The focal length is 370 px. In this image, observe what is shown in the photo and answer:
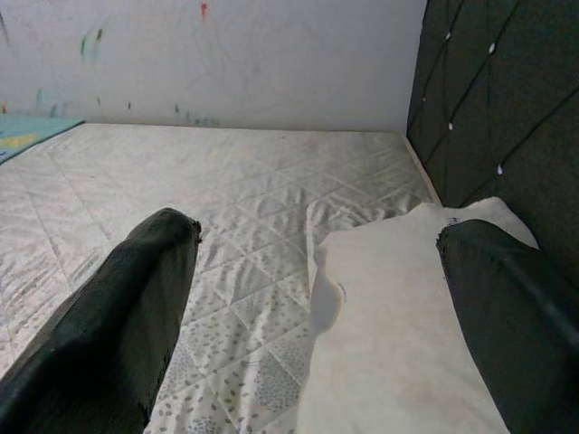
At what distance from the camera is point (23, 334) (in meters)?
0.559

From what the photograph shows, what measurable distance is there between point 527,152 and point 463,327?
550 mm

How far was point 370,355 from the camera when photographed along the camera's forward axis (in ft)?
1.184

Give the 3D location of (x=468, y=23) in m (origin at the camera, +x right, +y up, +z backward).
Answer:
(0.363, 0.390, -0.759)

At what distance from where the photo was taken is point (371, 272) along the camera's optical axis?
462mm

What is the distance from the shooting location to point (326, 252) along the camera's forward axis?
57.3cm

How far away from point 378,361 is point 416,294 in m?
0.089

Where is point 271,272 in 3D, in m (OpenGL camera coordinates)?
(-0.036, -0.110, -0.679)

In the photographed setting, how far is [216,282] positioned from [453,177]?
548 mm

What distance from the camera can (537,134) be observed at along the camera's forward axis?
517 millimetres

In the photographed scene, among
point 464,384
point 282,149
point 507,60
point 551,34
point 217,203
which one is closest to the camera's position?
point 464,384

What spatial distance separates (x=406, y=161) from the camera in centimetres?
106.4

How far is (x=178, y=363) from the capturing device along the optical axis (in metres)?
0.516

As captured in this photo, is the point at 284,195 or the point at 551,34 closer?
the point at 551,34

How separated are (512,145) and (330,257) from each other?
1.107ft

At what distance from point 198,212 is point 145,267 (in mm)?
801

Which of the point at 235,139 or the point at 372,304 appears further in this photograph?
the point at 235,139

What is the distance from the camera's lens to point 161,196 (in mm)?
913

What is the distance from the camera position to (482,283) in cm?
8.2

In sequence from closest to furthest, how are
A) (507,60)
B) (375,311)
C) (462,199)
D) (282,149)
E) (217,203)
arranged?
1. (375,311)
2. (507,60)
3. (462,199)
4. (217,203)
5. (282,149)

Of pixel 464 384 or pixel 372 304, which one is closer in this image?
pixel 464 384

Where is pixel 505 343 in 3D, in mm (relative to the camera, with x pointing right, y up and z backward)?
(43, -27, -75)

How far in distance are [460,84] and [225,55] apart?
0.784m
